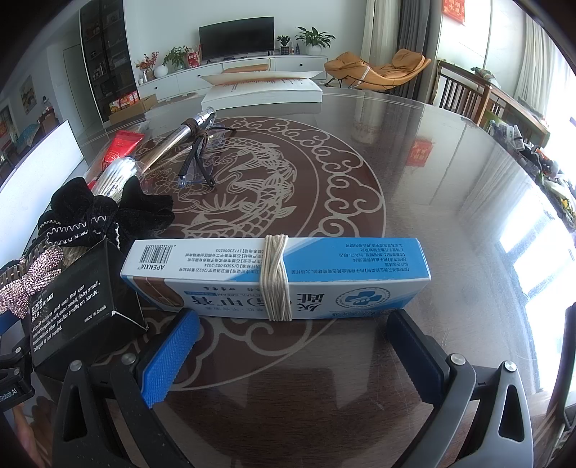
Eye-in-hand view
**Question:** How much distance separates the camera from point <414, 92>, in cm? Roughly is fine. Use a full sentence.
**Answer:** Point <414, 92> appears at a camera distance of 169 centimetres.

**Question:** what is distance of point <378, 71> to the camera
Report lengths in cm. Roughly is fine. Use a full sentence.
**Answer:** Point <378, 71> is at a depth of 146 centimetres.

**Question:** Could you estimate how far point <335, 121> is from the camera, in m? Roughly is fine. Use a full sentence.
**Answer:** In camera coordinates, point <335, 121> has a depth of 0.26 metres.

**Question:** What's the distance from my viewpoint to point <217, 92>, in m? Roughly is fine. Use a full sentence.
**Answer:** Looking through the camera, point <217, 92> is about 0.31 metres away.

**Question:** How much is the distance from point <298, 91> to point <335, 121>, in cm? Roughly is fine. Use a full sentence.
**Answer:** The actual distance between point <298, 91> and point <335, 121> is close to 11 centimetres.

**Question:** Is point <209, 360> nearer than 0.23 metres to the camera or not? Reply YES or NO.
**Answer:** YES.

